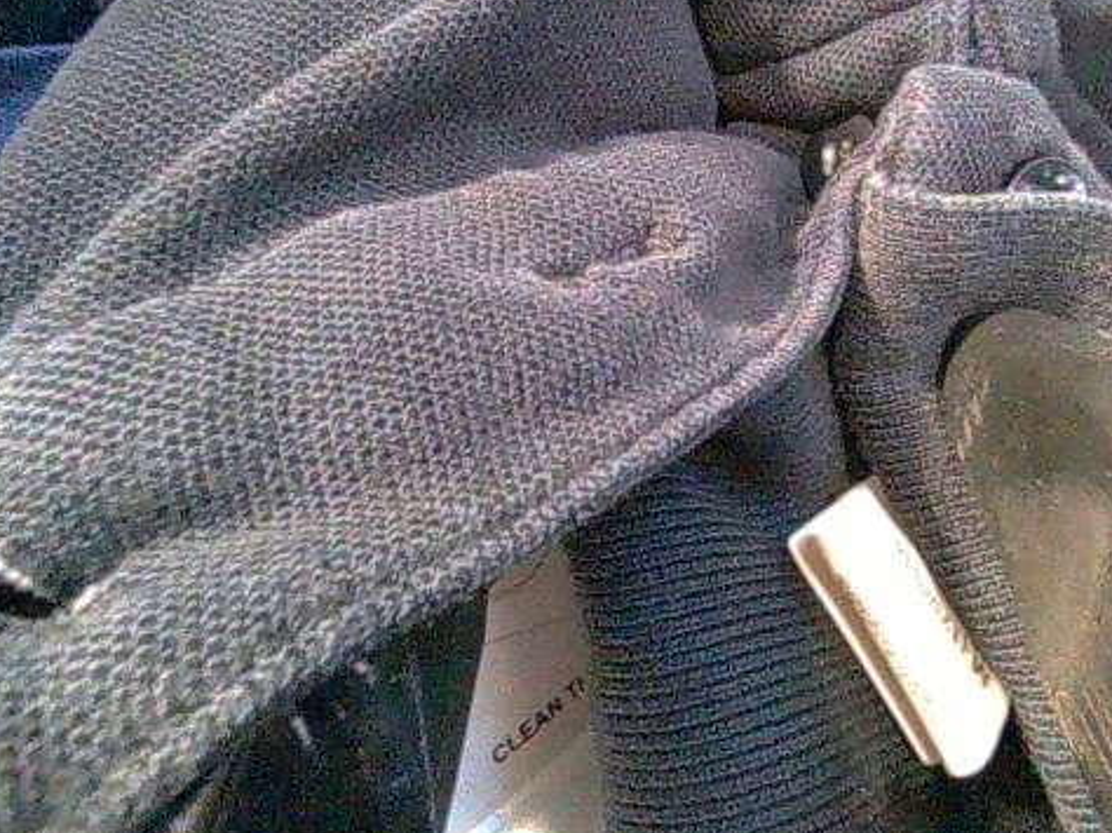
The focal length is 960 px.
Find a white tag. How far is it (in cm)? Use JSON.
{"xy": [897, 620], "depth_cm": 9.0}
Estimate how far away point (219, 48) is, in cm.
8.0
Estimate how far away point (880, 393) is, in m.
0.094
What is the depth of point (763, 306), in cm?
8.5
